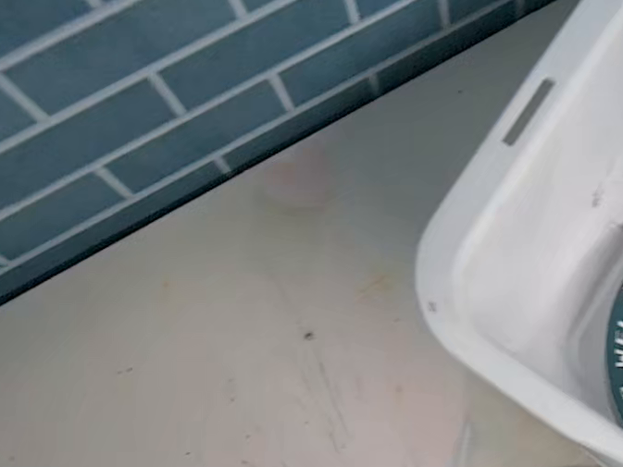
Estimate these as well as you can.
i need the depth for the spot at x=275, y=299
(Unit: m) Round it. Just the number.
0.46
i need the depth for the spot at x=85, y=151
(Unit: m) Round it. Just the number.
0.47
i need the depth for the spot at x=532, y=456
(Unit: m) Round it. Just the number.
0.36
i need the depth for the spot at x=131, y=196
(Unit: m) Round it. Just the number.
0.51
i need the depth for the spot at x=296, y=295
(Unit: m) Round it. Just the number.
0.46
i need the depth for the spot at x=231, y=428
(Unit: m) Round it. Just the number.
0.43
